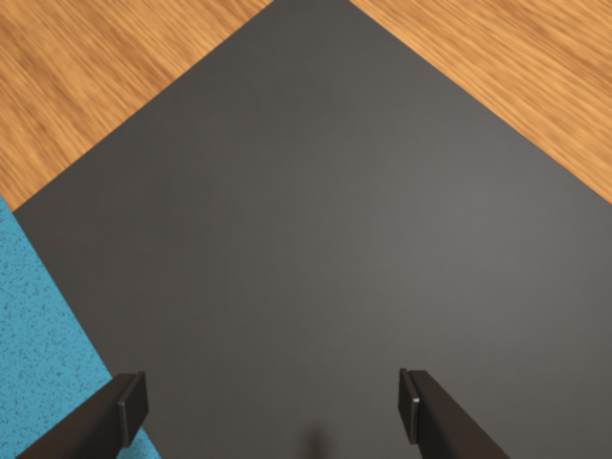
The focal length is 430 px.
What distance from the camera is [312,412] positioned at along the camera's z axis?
0.220 m

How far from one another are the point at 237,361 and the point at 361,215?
105 mm

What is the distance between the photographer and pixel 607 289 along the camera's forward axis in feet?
0.734

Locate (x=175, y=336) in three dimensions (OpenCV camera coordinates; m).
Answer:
(-0.072, 0.058, 0.237)

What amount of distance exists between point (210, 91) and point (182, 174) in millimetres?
59

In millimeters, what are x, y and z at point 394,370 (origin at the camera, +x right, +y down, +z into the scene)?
(45, 72, 222)

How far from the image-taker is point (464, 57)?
1.009m

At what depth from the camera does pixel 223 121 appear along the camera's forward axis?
27.2cm

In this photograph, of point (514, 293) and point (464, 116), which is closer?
point (514, 293)

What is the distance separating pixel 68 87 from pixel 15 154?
0.208 metres

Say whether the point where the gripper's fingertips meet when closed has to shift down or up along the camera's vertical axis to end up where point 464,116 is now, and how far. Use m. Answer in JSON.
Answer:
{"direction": "up", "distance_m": 0.118}

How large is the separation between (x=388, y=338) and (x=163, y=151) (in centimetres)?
17.5

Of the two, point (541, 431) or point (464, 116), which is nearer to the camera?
point (541, 431)

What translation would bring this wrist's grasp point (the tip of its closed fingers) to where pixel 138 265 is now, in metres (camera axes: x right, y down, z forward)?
(-0.087, -0.029, 0.115)

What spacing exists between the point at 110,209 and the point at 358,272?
0.153 metres

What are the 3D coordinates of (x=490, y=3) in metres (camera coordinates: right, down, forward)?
(0.446, -0.547, 1.046)

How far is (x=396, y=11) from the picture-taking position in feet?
3.485

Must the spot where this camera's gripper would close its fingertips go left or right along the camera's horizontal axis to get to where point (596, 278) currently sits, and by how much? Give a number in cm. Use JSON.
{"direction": "right", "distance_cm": 16.2}

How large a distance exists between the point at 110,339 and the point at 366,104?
20.3cm

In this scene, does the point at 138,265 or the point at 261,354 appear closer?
the point at 261,354

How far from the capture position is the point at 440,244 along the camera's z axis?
9.37 inches

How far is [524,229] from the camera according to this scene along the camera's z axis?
0.236 m

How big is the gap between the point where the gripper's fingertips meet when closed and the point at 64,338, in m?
0.165

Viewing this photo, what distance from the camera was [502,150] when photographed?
250 mm

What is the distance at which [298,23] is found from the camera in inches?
11.35
